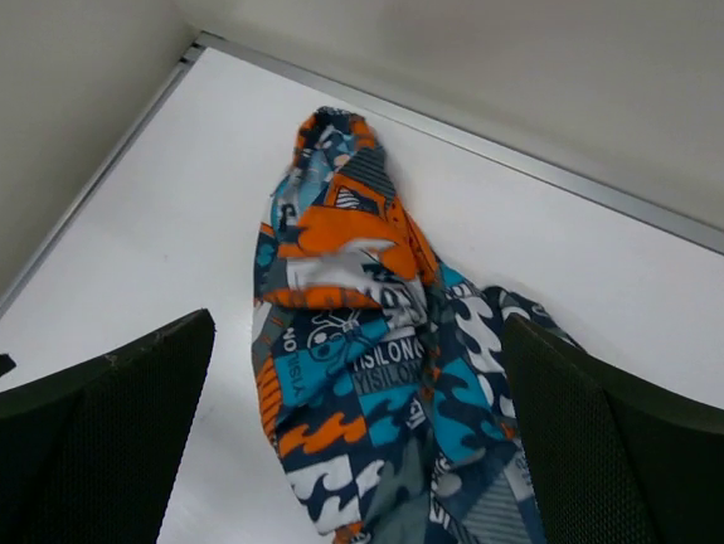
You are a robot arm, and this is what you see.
Would the surface at (214, 426) be farther from the viewpoint than the surface at (720, 171)? (Y/N)
Y
distance from camera to the shorts near (383, 375) in m?
0.457 meters
Of the surface at (375, 185) and the surface at (174, 38), which has the smaller depth?
the surface at (375, 185)
How far is the surface at (720, 171) from the shorts near (383, 375) in m?
0.346 meters
How far off is the surface at (181, 134) from whoever took this picture in m?
0.663 meters
Which one is closer up, the surface at (249, 154) or the surface at (497, 380)?
the surface at (497, 380)
